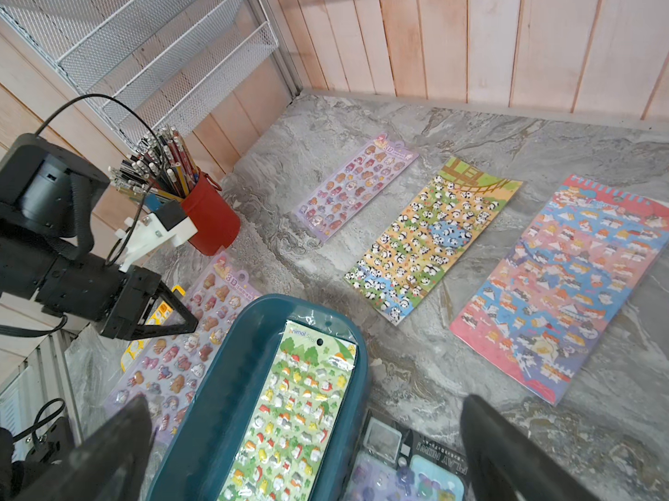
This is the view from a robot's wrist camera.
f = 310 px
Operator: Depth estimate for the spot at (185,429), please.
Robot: 317 millimeters.
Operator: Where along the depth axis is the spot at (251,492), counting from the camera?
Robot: 319 millimeters.
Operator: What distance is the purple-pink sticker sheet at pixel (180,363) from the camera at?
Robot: 441 millimeters.
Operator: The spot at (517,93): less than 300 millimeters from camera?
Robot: No.
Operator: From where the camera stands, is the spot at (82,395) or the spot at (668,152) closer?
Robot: The spot at (668,152).
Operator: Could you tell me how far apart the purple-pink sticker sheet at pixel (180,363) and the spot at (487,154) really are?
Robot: 514 millimeters.
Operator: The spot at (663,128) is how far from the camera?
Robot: 371 millimeters.
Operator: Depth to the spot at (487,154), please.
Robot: 441 millimeters.
